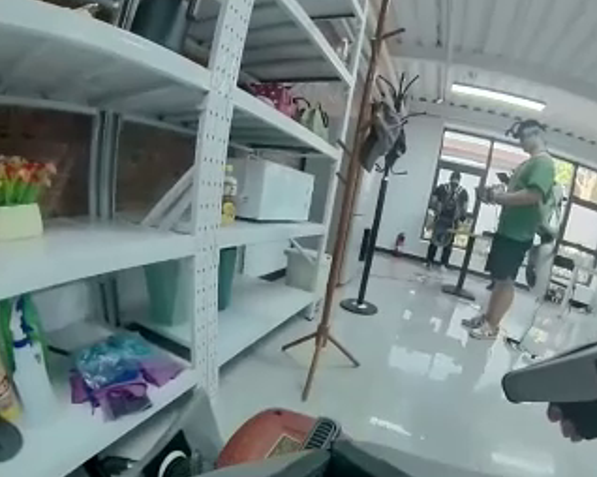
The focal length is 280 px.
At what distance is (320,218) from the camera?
102.12 inches

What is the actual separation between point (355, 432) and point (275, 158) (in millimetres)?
1955

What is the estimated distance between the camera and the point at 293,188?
138.7 cm

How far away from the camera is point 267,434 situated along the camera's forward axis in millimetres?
317

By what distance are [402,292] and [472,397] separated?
5.708 ft

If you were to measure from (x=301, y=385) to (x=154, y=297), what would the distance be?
2.287ft

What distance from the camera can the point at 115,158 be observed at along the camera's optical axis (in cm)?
105.6

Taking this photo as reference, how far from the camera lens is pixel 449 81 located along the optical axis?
151.12 inches

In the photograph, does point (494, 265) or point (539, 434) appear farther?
point (494, 265)

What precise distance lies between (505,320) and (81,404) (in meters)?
3.212

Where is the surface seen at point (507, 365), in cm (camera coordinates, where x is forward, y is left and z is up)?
(140.8, -135.4, -75.6)

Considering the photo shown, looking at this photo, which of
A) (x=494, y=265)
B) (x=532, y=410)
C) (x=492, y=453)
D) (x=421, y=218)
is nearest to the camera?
(x=492, y=453)

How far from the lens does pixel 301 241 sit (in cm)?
264.9

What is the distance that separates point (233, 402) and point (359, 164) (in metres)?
1.011

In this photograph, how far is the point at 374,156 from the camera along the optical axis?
43.29 inches

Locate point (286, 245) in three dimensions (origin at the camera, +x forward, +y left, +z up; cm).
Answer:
(261.6, 11.1, -5.8)

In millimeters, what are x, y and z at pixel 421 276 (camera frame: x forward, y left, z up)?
(3689, -1700, -487)

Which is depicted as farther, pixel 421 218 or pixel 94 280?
pixel 421 218

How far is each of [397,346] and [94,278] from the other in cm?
159.5

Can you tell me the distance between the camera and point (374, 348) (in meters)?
1.473

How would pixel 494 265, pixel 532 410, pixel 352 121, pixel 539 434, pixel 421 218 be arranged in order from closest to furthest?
pixel 539 434, pixel 532 410, pixel 494 265, pixel 352 121, pixel 421 218

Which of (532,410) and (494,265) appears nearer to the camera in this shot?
(532,410)

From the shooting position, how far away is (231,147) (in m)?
1.737
